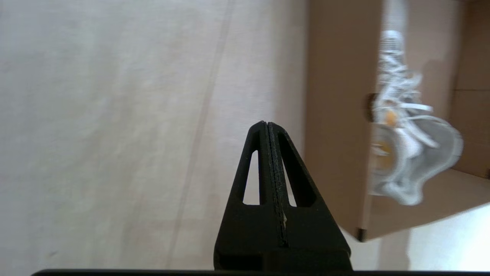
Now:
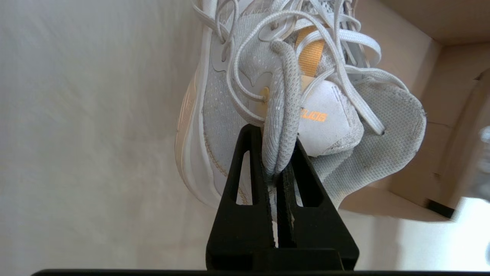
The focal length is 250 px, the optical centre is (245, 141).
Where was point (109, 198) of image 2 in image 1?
[95, 150]
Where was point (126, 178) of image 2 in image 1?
[117, 129]
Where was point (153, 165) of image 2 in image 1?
[150, 117]
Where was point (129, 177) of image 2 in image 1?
[122, 128]
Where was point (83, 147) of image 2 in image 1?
[69, 83]
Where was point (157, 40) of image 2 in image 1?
out of view
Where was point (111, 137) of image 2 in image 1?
[104, 75]
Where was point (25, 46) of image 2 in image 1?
out of view
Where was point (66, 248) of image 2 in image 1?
[39, 205]
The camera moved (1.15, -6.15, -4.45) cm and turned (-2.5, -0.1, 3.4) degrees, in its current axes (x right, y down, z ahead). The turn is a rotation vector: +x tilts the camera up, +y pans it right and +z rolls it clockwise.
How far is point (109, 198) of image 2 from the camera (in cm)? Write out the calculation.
Same point in image 1: (95, 150)
Lens distortion: small
Without the rotation = (95, 150) rotated by (2.5, 0.1, -3.4) degrees = (96, 148)
Disparity in y = 148 - 198 = -50 px
Pixels from centre = 148 - 141 = 7 px
Depth = (focal length * move down - pixels from centre * move ahead) / disparity = (250 * (-6.15) - 7 * (-4.45)) / (-50) = (-1537.5 - (-31.15)) / (-50) = -1506.35 / (-50) = 30.1 cm
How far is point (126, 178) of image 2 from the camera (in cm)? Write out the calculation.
Same point in image 1: (117, 129)
Lens distortion: small
Without the rotation = (117, 129) rotated by (2.5, 0.1, -3.4) degrees = (116, 126)
Disparity in y = 126 - 178 = -52 px
Pixels from centre = 126 - 141 = -15 px
Depth = (focal length * move down - pixels from centre * move ahead) / disparity = (250 * (-6.15) - (-15) * (-4.45)) / (-52) = (-1537.5 - 66.75) / (-52) = -1604.25 / (-52) = 30.9 cm
